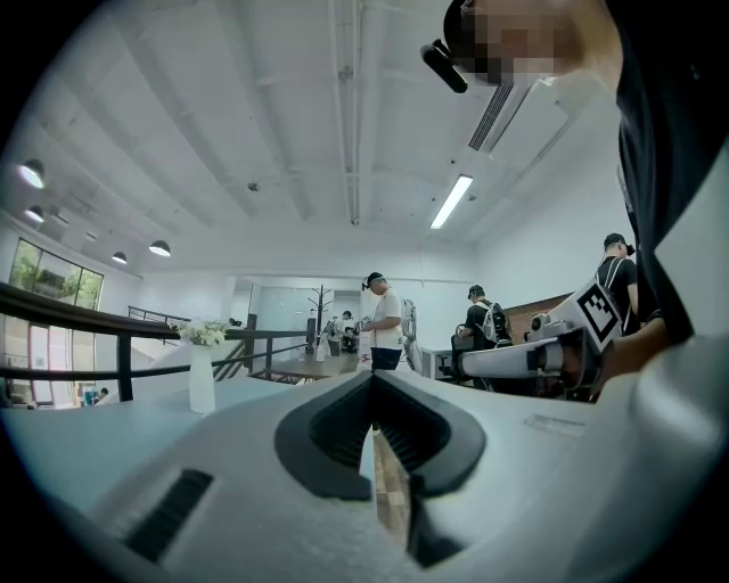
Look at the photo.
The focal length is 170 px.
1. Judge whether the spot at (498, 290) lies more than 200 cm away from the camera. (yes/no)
Yes.
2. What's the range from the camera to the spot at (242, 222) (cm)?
376.0 cm.
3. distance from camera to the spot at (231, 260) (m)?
3.538 m.
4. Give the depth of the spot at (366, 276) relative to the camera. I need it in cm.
362.5 cm.
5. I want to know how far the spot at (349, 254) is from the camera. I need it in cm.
372.8 cm.
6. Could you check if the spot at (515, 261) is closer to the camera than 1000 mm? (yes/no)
No.
